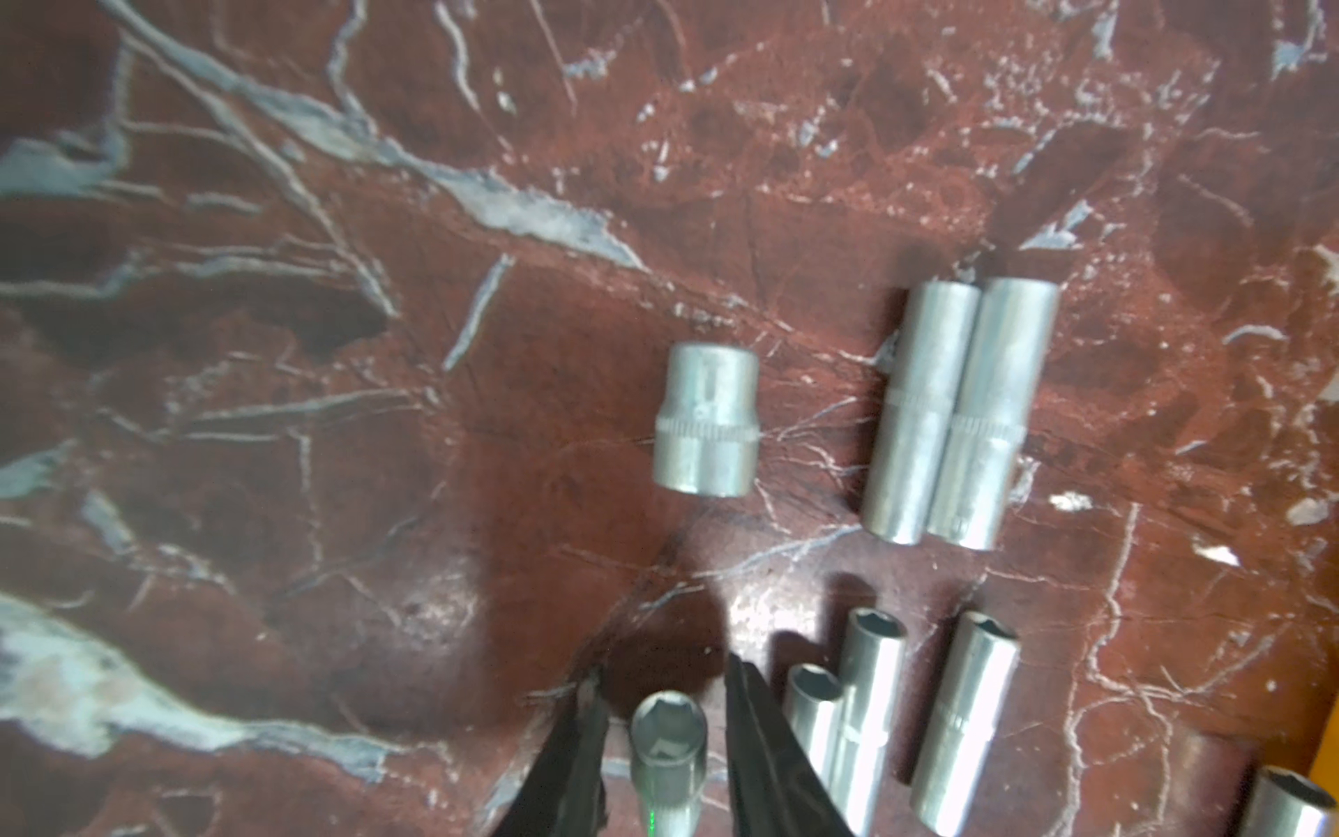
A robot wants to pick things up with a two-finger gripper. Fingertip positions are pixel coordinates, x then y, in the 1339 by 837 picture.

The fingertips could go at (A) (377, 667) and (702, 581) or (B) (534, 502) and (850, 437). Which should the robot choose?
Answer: B

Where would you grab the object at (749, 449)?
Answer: [[590, 404], [796, 408]]

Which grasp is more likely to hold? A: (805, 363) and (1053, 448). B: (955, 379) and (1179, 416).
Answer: A

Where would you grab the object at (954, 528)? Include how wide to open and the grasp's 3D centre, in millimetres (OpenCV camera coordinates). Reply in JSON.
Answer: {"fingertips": [[828, 389], [1034, 425]], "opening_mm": 49, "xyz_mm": [55, -2, 96]}

